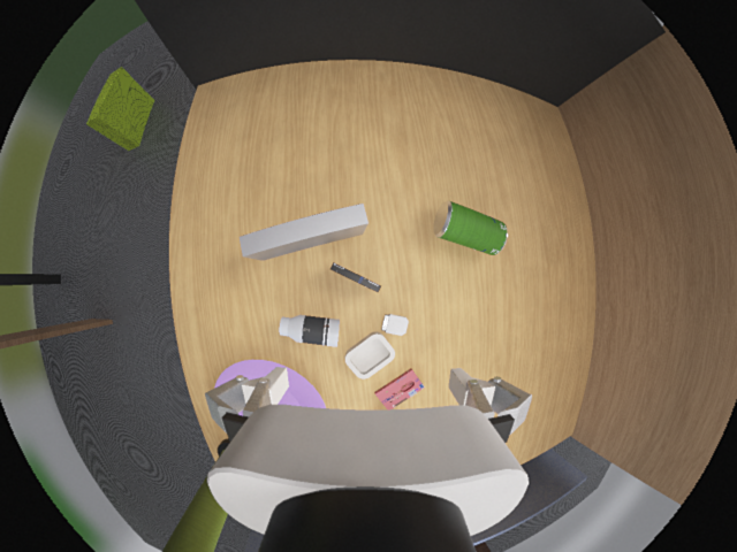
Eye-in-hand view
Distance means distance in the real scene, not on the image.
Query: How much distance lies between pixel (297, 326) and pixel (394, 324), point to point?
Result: ~158 mm.
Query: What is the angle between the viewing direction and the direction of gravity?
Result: ~6 degrees.
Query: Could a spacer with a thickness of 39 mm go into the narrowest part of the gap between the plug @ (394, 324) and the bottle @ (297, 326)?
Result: Yes.
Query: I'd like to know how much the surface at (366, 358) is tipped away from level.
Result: ~0 degrees.
